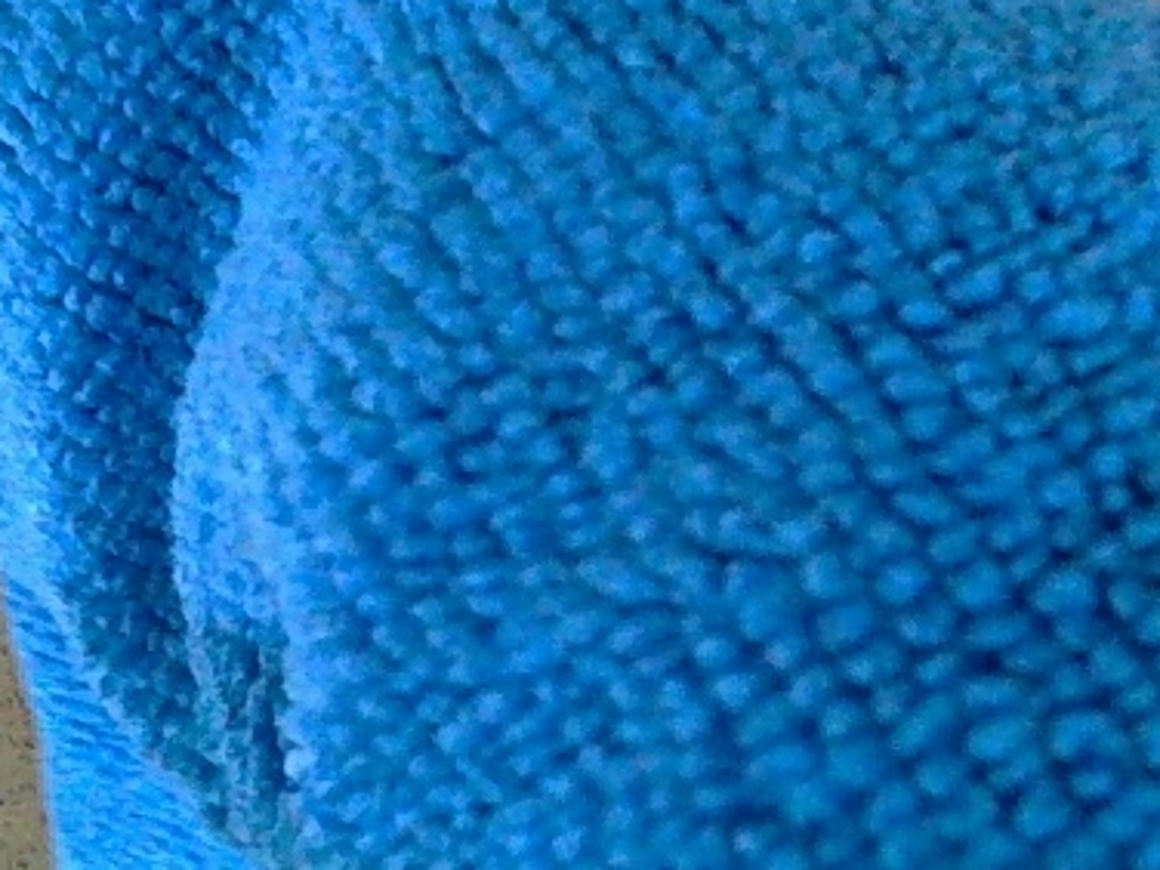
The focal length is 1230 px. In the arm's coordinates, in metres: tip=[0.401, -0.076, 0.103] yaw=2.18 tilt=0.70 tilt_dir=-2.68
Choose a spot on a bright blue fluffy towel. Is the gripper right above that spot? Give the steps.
Bright blue fluffy towel: at (772, 498)
Spot straight below the gripper: (653, 725)
Error right in the picture: about -0.002 m
Error up in the picture: about 0.014 m
Picture right, in the arm's axes = (cos(yaw), sin(yaw)) = (cos(2.18), sin(2.18)) = (-0.572, 0.820)
Picture up, in the arm's axes = (-sin(yaw), cos(yaw)) = (-0.820, -0.572)
Move = error right * picture right + error up * picture up = -0.002 * (-0.572, 0.820) + 0.014 * (-0.820, -0.572) = (-0.010, -0.010) m
Target = tip + move = (0.401, -0.076) + (-0.010, -0.010) = (0.391, -0.086) m
Length of the move = sqrt((-0.010)^2 + (-0.010)^2) = 0.014 m
Lined up (within 0.02 m)? 0.014 < 0.02, so yes
